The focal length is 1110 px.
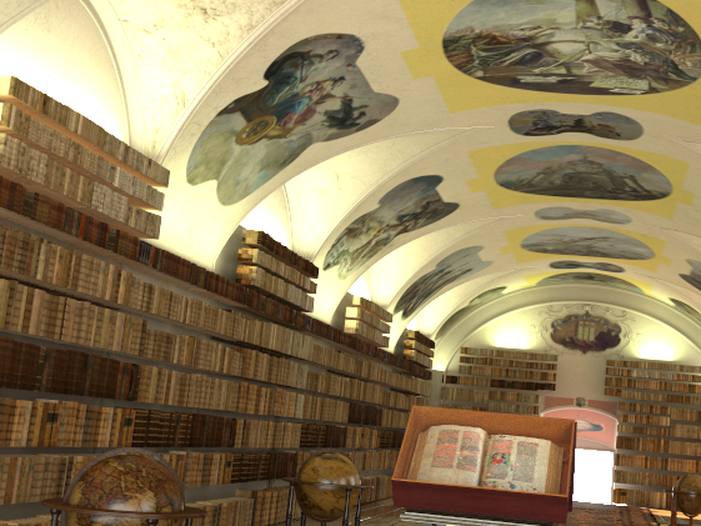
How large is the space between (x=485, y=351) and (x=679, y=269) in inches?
362

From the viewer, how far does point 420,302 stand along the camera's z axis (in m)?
32.9

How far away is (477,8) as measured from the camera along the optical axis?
14.6 metres

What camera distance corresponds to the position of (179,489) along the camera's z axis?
9.09 m

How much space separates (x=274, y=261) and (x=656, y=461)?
21.6 meters

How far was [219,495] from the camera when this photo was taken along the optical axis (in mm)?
19403

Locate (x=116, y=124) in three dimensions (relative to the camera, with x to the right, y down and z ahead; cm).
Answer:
(-299, -179, 1460)

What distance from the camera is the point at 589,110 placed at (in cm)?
1878

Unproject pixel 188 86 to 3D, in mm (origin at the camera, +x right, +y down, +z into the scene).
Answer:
(-2079, -2273, 14521)

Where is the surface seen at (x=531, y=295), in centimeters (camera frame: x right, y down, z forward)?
(643, 116, 3896)

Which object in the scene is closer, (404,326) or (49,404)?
(49,404)

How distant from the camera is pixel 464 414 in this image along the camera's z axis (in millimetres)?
8393

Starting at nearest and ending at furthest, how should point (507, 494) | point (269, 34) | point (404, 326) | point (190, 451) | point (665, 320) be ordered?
point (507, 494) → point (269, 34) → point (190, 451) → point (404, 326) → point (665, 320)

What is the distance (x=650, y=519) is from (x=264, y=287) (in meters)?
15.6

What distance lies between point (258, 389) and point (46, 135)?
8.18 m

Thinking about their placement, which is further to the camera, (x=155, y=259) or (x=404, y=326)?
(x=404, y=326)

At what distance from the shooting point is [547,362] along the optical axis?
38.4m

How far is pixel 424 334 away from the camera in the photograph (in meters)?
37.7

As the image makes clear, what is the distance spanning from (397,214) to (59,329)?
41.6 ft

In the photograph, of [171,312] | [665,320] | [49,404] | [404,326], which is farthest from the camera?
[665,320]

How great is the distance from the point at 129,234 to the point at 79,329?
2.07 metres

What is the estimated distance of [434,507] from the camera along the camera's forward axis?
7.93 meters

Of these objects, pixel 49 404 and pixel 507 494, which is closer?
pixel 507 494
